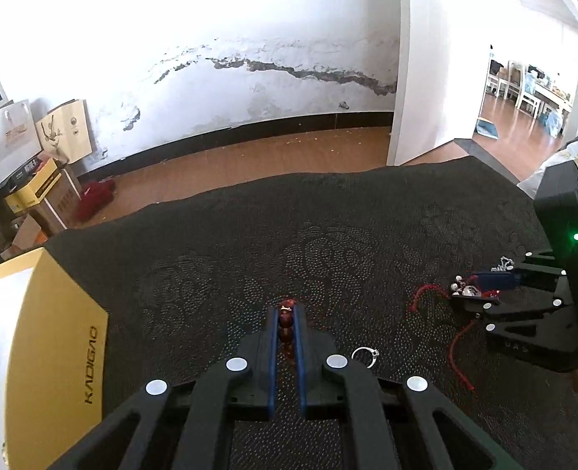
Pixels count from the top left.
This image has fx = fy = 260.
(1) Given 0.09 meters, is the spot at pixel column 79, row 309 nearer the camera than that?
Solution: no
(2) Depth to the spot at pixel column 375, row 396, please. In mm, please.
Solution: 61
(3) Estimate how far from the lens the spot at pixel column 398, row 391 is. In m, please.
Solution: 0.068
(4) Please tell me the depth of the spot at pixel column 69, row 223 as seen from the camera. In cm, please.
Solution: 98.3
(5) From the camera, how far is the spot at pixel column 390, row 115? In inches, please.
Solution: 57.9
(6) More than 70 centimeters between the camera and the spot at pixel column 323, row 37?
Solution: yes
